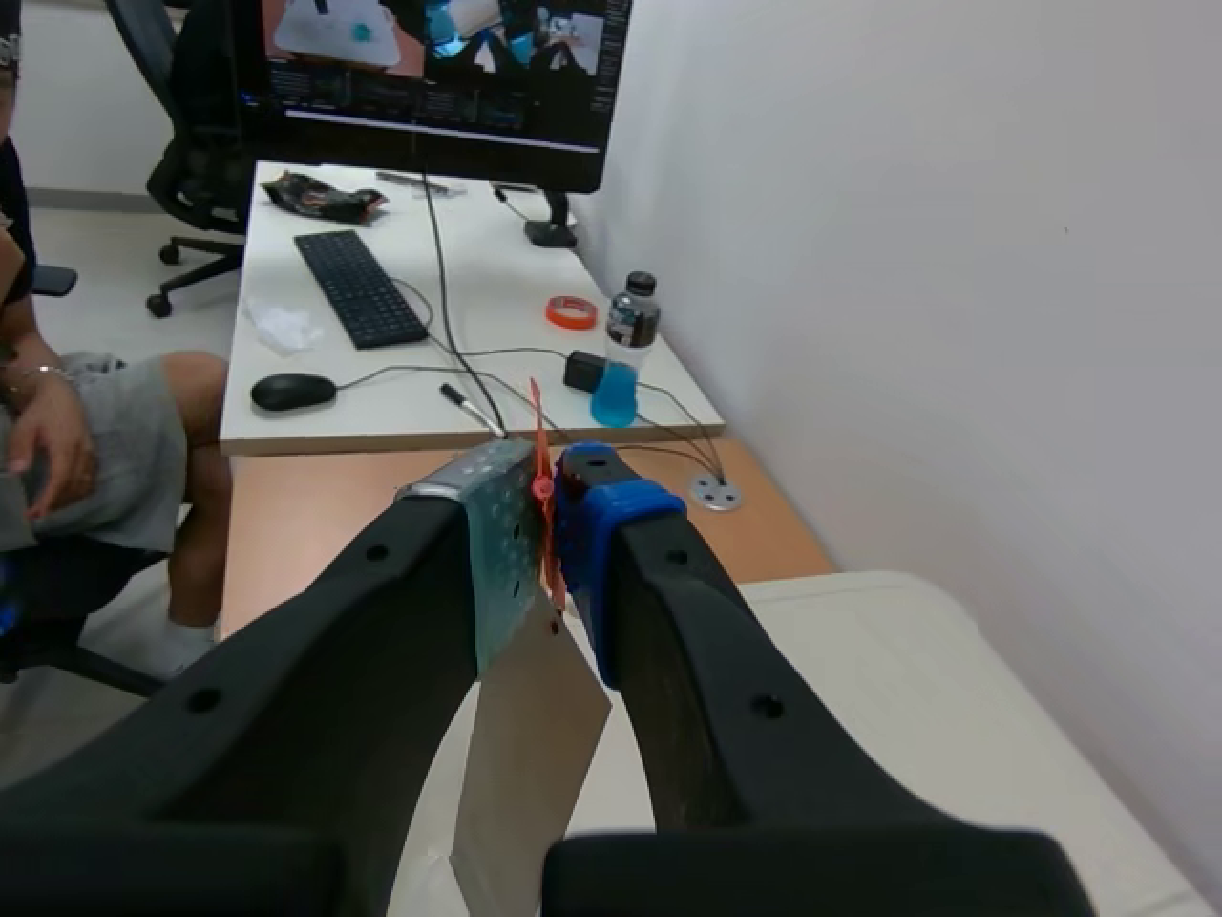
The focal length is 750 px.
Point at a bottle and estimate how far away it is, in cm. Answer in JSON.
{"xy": [634, 316], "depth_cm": 98.4}
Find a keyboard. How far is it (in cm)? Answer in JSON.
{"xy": [375, 314], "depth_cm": 118.5}
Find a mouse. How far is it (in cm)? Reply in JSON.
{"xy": [291, 390], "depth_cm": 97.2}
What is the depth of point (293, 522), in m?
0.831
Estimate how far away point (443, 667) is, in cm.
9.7
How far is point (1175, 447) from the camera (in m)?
0.564
